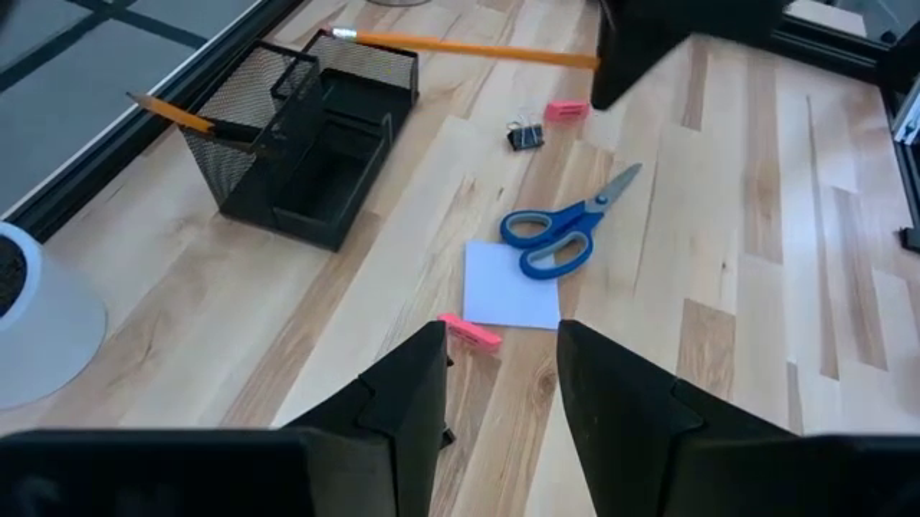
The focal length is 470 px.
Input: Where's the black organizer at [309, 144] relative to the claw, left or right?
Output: left
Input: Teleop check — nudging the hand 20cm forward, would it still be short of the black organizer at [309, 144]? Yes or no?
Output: yes
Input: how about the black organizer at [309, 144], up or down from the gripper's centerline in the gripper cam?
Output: up
